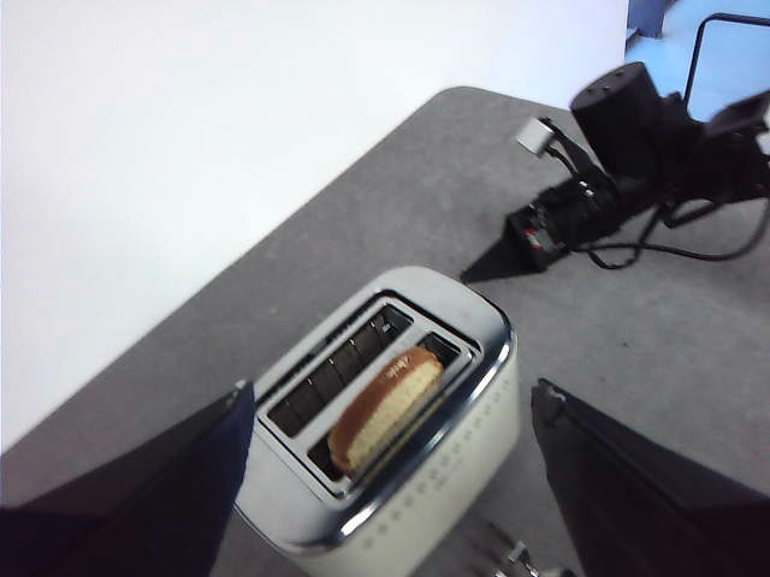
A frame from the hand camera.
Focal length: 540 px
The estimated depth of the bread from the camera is 37.7 cm.
